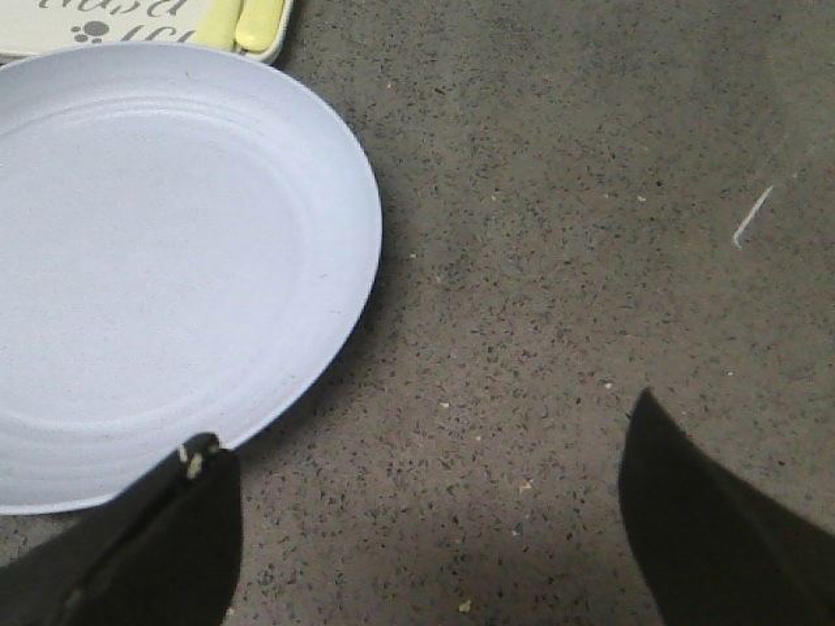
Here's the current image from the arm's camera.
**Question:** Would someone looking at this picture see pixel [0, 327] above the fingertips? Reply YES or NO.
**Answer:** YES

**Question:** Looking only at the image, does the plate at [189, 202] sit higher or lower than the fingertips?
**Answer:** higher

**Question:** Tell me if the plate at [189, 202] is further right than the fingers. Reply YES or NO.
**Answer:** NO

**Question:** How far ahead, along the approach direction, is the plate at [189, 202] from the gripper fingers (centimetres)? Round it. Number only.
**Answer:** 20

